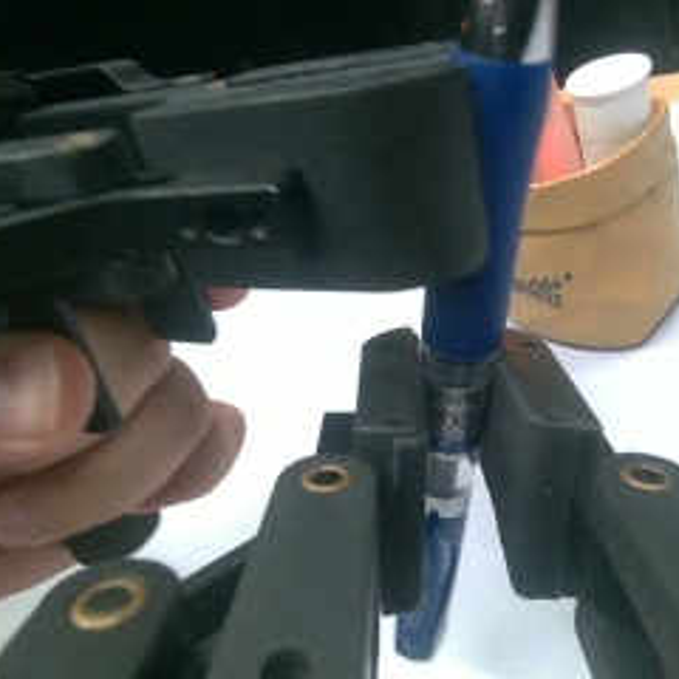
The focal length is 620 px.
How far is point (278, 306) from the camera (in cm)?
40.2
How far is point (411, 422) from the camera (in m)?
0.081
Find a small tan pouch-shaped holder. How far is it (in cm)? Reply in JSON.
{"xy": [601, 241], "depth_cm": 21.1}
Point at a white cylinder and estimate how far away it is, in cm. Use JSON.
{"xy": [609, 97], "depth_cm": 19.3}
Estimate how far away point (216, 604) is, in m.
0.070
